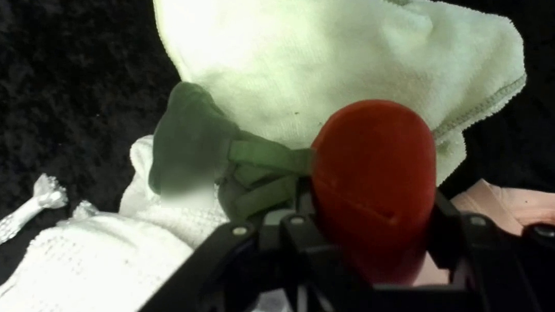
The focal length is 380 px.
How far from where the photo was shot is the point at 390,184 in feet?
0.466

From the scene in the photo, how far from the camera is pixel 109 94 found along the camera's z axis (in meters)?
0.281

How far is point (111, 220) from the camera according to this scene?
0.219 meters

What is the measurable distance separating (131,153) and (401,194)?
0.611ft

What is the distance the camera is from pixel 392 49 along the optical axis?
7.91 inches

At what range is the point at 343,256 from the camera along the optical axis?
9.9 cm

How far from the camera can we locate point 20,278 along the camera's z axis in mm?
218

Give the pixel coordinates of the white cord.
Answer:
(10, 227)

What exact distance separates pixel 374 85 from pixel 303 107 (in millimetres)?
46

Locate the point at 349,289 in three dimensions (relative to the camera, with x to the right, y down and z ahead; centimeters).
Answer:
(1.6, 3.0, 8.6)

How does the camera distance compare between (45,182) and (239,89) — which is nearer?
(239,89)

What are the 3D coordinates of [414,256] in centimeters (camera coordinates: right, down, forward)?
(5.3, 3.9, 14.3)

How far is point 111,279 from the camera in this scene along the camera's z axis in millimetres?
205

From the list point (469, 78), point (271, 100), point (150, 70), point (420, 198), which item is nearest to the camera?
point (420, 198)

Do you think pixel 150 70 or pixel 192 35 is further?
pixel 150 70

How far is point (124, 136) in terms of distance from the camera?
0.279m

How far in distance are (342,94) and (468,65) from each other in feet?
0.224
